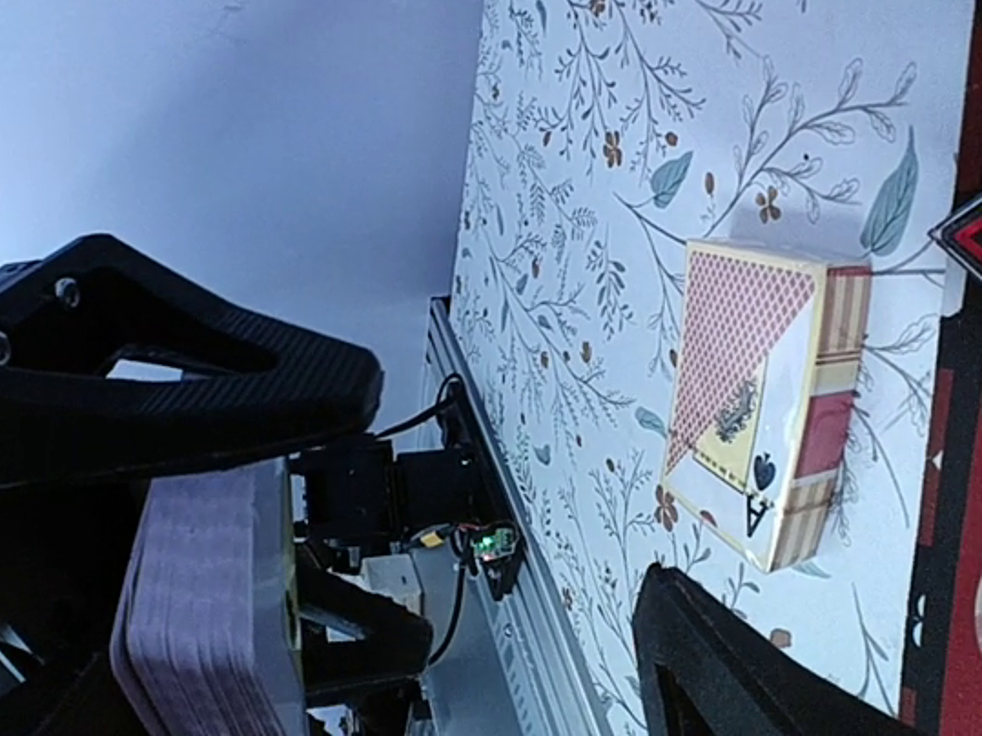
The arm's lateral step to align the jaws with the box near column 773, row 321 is 10.1 centimeters to the right.
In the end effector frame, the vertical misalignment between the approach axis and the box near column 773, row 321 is 1.6 centimeters up.
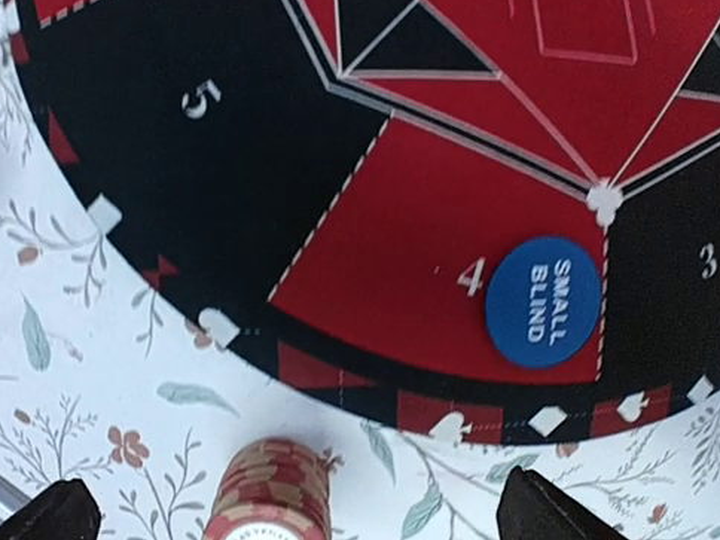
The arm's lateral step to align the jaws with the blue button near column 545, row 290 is 9.2 centimeters to the right.
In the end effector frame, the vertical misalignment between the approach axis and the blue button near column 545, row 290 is 0.3 centimeters up.
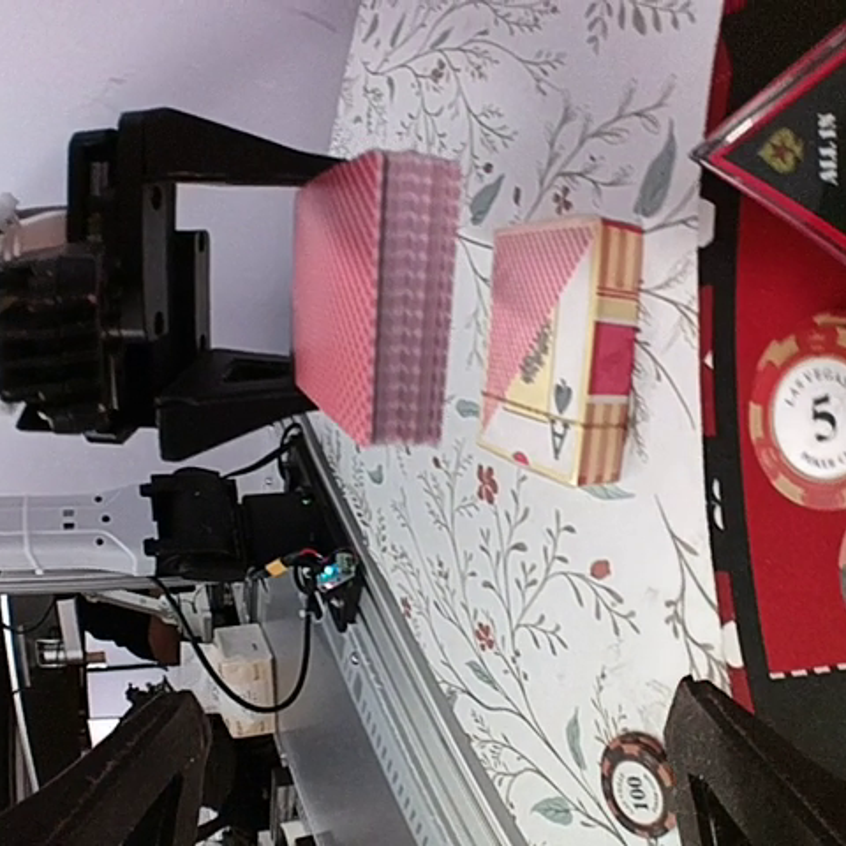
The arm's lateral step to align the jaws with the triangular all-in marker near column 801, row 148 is 9.7 centimeters to the right.
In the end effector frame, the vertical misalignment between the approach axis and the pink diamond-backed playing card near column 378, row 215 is 7.5 centimeters up.
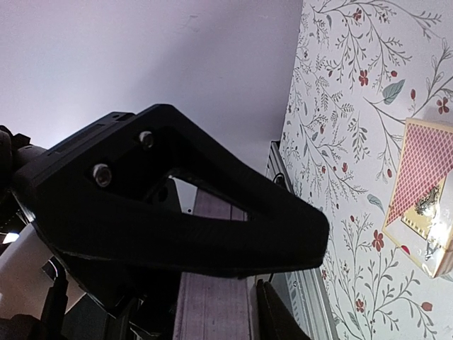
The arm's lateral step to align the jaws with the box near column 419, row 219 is 12.4 centimeters to the right.
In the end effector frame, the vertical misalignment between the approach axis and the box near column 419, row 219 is 0.6 centimeters up.
